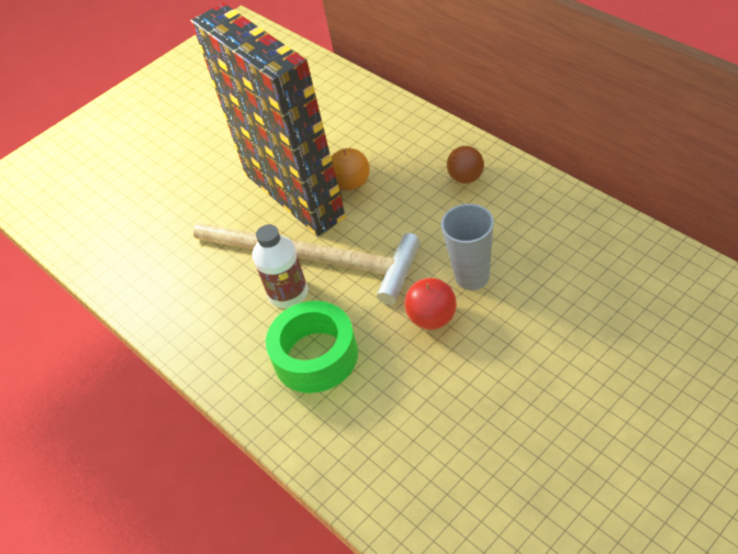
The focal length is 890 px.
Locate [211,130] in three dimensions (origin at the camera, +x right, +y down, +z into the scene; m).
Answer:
(-0.264, -0.246, 1.511)

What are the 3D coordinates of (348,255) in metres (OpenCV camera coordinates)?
(-0.028, -0.030, 1.253)

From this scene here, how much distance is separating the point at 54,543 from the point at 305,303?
92.0cm

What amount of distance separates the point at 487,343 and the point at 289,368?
0.257 meters

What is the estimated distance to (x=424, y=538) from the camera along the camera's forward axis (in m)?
1.000

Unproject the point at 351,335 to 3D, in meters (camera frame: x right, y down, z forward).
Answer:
(-0.022, 0.075, 1.135)

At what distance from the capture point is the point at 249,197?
1.394 metres

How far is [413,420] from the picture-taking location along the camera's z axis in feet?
3.602

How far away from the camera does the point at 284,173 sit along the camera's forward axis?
126.7cm

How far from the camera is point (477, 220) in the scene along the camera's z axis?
3.861ft

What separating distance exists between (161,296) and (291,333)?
226 millimetres

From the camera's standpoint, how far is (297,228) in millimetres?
1337

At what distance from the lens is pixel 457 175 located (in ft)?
4.305

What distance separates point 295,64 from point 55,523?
44.80 inches

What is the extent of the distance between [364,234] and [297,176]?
0.140 metres

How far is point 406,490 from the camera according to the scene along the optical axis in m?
1.040

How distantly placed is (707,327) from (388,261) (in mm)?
432

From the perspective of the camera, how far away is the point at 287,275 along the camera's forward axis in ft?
3.916
